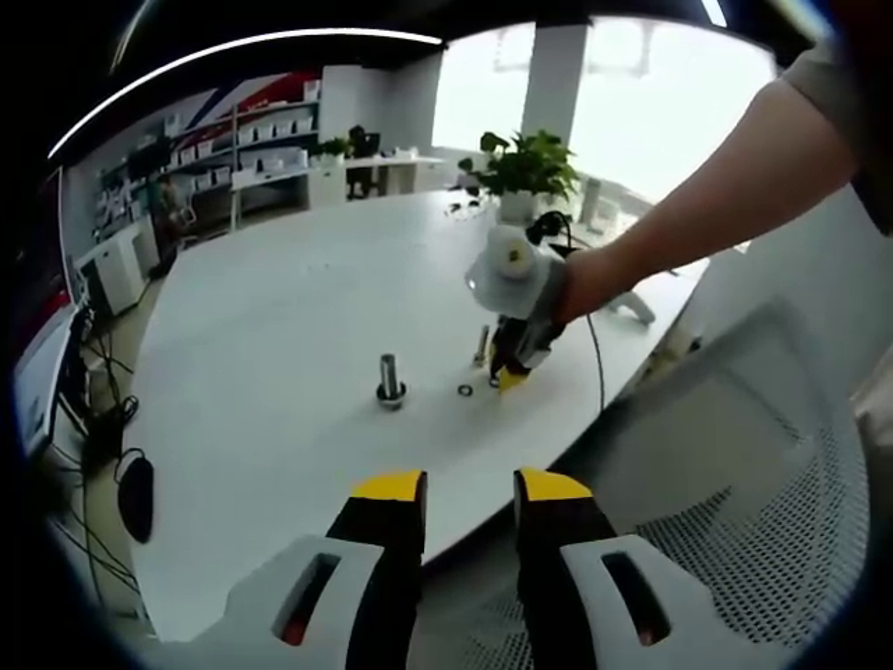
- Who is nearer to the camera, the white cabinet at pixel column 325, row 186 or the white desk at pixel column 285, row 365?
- the white desk
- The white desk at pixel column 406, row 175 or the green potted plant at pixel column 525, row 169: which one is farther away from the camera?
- the white desk
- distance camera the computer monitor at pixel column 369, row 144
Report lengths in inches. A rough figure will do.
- 121in
